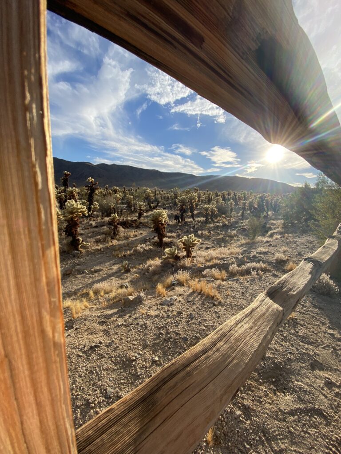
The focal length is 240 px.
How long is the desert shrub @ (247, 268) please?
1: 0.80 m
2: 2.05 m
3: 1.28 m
1
